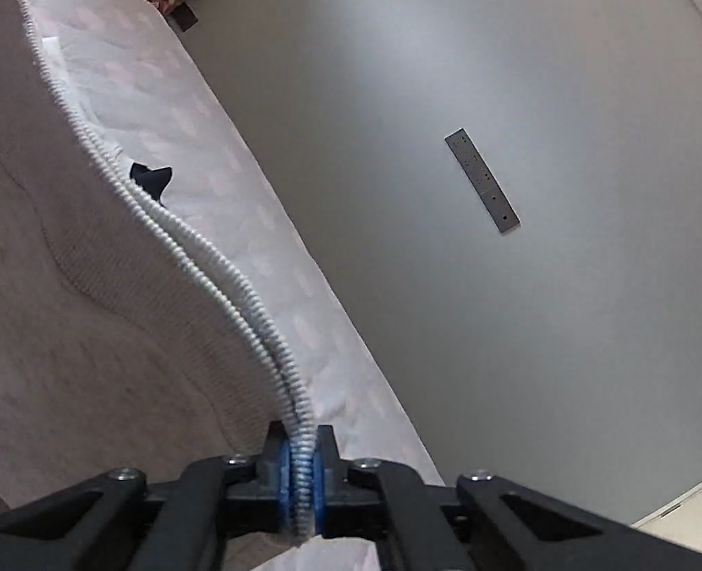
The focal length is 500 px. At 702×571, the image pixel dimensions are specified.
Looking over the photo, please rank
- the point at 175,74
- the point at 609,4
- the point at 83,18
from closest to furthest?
the point at 83,18 < the point at 175,74 < the point at 609,4

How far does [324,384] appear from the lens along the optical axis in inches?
33.58

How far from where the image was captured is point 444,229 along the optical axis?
6.424ft

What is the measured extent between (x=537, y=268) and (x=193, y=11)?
187.8cm

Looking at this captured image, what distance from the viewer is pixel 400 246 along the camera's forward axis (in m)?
1.986

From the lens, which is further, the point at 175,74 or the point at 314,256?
the point at 314,256

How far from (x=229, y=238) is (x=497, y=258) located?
1359 mm

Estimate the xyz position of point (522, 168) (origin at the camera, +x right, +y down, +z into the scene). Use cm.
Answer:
(67.6, -46.1, 189.2)

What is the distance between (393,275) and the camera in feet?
6.555

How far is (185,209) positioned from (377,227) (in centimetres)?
133.5

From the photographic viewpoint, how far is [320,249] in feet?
6.658

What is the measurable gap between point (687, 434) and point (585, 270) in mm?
900

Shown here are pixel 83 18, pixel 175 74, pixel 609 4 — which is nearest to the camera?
pixel 83 18

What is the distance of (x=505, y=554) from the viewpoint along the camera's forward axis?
6.6 centimetres

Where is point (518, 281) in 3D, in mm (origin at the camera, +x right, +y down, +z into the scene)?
(656, -21, 1927)

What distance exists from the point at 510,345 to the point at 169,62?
5.145 feet

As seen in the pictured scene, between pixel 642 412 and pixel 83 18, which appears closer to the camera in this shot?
pixel 83 18

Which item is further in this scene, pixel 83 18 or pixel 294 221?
pixel 294 221

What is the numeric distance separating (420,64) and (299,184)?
0.701 meters

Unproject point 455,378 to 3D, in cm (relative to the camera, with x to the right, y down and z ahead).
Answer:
(42.1, 36.4, 198.5)

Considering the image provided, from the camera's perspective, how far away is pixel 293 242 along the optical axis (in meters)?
1.166

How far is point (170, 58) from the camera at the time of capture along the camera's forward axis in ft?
3.426

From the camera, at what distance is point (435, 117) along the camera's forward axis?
6.328 feet
